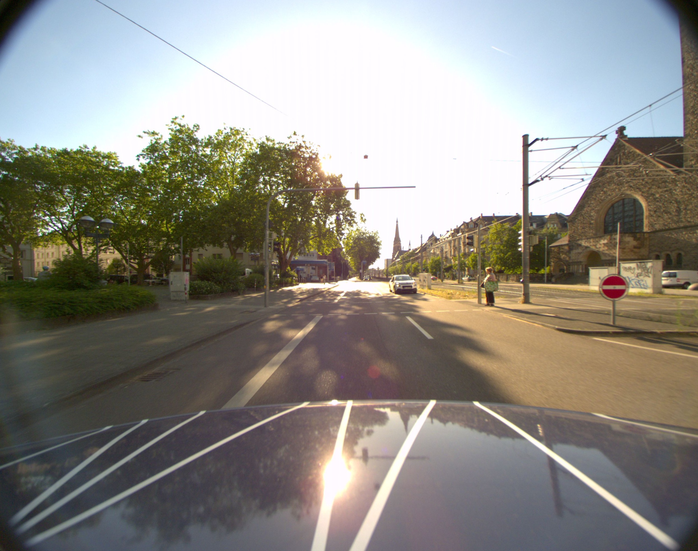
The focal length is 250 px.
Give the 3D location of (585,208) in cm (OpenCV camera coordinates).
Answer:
(3824, -1129, 3994)

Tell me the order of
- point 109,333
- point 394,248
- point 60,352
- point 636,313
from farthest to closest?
point 394,248 > point 636,313 > point 109,333 > point 60,352

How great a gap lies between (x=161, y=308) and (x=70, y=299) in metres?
4.03

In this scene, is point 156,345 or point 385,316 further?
point 385,316

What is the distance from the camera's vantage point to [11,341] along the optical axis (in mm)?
5757

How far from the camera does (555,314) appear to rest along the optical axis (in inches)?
339

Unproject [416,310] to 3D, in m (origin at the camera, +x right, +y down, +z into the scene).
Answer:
(2.87, 1.40, 10.66)

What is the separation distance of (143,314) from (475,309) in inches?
530

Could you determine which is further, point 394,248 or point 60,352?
point 394,248

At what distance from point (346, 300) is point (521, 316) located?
32.0 feet

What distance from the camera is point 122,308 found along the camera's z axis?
8.66 metres

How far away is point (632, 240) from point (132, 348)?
4890 centimetres

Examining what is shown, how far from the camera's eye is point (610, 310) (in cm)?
960

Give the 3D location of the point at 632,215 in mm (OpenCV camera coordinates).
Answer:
(38684, -8578, 33584)

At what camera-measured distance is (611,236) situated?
105 ft

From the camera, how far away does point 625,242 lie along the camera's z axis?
1237 inches

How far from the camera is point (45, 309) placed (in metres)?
6.49

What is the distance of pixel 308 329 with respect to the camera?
7.57m

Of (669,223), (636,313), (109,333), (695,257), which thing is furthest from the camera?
(669,223)

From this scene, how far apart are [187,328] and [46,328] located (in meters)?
3.39

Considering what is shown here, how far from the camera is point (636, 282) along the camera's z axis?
52.4 feet

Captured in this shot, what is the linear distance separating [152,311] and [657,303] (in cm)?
2322

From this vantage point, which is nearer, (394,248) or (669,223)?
(669,223)
